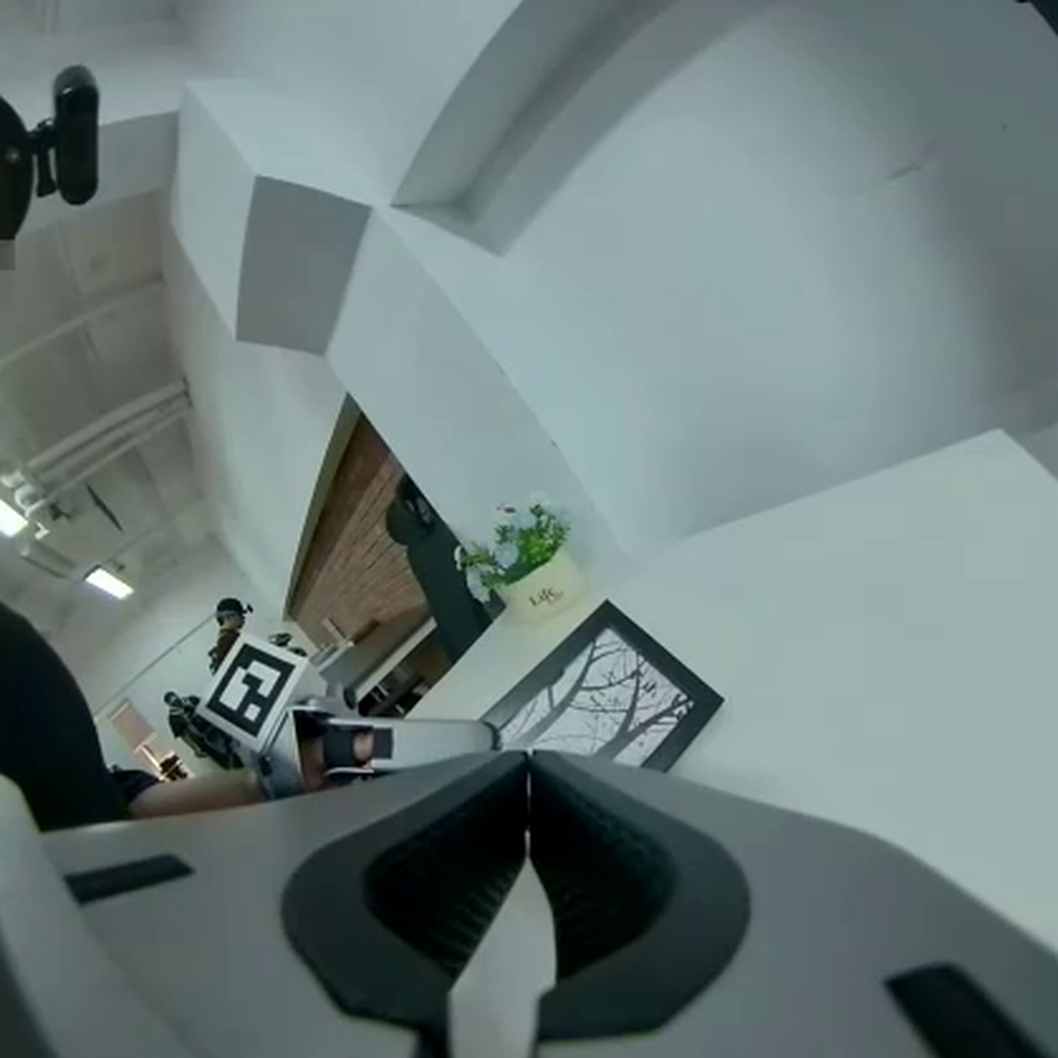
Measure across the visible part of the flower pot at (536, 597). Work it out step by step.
True size ~ 12.0 cm
Edges: (511, 610), (579, 571)
Size in the image = sqrt((579 - 511)**2 + (610 - 571)**2) = 78 px
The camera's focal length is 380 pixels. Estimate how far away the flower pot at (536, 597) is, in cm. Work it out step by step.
Depth = focal length * true size / size in the image = 380 * 12.0 / 78 = 58.5 cm
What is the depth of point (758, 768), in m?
0.190
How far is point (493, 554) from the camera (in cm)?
54.0
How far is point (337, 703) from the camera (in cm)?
24.1
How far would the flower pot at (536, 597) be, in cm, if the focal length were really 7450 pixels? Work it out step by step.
Depth = focal length * true size / size in the image = 7450 * 12.0 / 78 = 1146.2 cm
